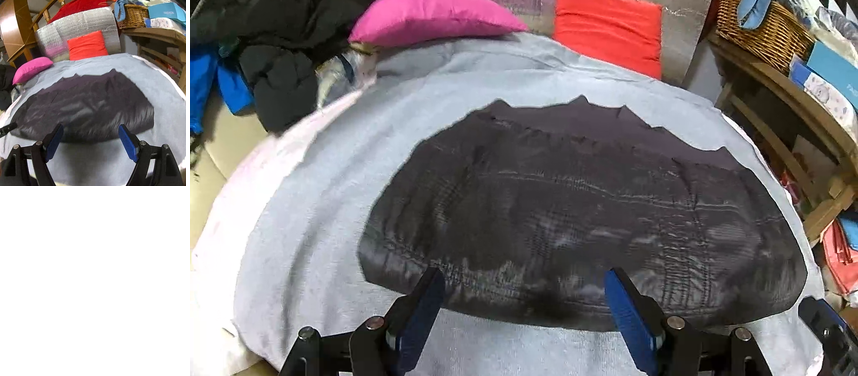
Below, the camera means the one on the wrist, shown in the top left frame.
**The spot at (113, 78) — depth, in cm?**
30.1 cm

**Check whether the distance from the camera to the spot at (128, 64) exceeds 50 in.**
No

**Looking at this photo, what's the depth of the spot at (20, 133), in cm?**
19.4 cm

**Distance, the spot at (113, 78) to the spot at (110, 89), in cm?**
6.6 cm

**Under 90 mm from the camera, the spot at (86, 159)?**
No

